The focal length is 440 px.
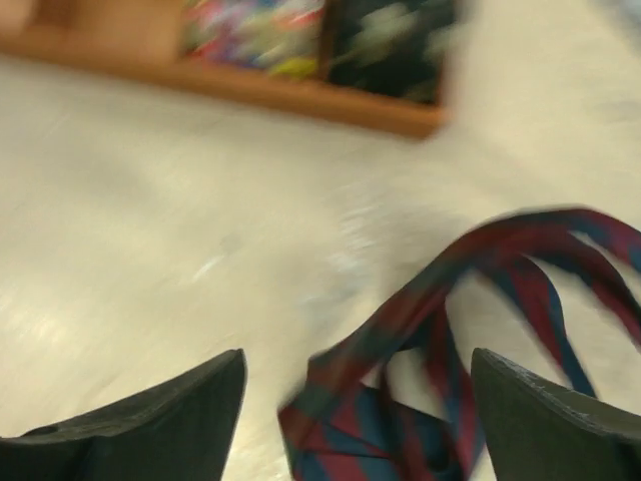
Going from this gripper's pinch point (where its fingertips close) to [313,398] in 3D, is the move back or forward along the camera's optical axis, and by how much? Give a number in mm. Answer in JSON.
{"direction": "forward", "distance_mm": 157}

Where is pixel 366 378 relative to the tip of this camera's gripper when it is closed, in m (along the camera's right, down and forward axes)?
(0.021, 0.060, 0.161)

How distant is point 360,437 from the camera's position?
30.5 centimetres

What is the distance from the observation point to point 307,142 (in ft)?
1.074

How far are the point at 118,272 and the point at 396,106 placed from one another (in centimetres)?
21.8

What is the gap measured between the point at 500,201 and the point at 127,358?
0.976ft

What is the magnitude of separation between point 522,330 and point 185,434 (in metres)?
0.301

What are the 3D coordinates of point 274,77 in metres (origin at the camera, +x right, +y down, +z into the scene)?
(-0.028, -0.101, 0.276)

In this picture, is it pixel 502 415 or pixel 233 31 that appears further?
pixel 233 31

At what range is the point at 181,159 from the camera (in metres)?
0.320

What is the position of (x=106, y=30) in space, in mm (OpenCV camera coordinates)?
(-148, -146, 318)

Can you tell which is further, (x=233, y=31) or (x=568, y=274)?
(x=568, y=274)

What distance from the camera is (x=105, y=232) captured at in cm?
31.3

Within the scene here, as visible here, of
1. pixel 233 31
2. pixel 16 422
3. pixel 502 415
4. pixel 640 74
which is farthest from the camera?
pixel 640 74

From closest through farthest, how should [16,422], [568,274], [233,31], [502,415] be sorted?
[502,415] < [233,31] < [16,422] < [568,274]

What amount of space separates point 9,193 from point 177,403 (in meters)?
0.289

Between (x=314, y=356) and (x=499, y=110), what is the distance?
0.242 metres

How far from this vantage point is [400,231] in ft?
1.075

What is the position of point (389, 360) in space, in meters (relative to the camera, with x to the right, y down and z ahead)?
(0.051, 0.088, 0.314)

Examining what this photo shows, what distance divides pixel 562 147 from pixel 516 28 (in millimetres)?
106

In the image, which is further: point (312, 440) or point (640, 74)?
point (640, 74)

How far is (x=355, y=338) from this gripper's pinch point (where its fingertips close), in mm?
166

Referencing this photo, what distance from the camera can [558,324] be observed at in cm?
33.1

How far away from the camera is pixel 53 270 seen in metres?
0.309

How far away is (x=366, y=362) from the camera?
292 mm

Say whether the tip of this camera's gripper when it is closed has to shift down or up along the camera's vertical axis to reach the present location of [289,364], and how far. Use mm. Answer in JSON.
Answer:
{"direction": "down", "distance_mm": 51}

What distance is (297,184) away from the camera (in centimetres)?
32.5
